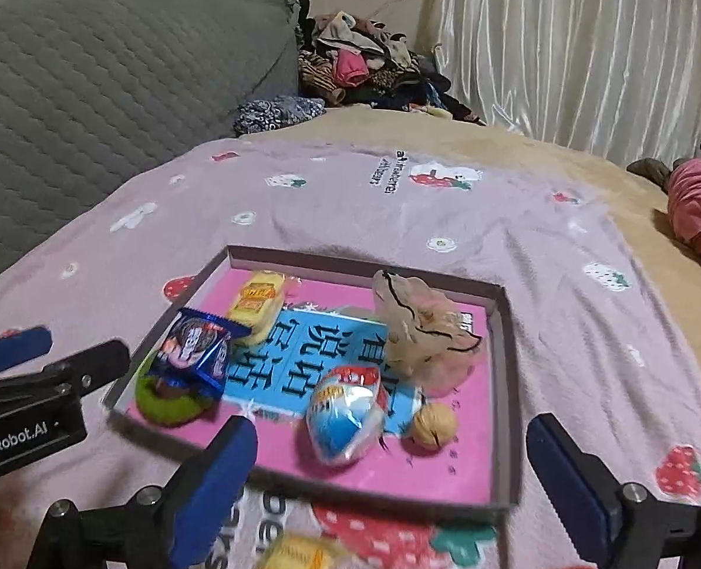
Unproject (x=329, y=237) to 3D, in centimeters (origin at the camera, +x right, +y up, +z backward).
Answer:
(-2.6, 5.7, -44.1)

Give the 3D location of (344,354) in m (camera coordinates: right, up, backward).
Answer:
(-0.005, -0.059, -0.302)

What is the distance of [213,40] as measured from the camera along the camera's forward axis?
0.913 meters

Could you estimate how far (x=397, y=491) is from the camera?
0.668 feet

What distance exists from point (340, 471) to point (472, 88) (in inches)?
94.48

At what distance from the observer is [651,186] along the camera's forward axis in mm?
998

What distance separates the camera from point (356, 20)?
1.630 meters

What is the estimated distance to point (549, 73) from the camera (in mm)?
1821

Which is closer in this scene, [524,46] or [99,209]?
[99,209]

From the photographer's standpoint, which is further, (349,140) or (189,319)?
(349,140)

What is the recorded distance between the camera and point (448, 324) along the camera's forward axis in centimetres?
27.5

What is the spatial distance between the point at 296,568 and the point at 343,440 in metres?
0.080

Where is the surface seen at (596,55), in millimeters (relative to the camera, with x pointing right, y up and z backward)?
(1567, 1627, -1644)

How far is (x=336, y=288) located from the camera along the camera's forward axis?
1.232ft

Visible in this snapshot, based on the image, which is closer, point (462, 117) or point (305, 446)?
point (305, 446)

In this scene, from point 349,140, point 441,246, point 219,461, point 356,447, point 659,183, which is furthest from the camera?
point 659,183

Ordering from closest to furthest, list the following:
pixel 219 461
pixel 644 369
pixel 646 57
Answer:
pixel 219 461 → pixel 644 369 → pixel 646 57

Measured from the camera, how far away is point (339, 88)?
4.905 feet

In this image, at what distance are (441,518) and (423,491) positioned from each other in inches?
0.95

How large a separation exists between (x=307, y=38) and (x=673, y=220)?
1.805m

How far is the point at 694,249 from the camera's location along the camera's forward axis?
52.4 centimetres

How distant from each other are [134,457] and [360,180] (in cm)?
54.2

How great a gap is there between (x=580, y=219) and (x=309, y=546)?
2.118ft
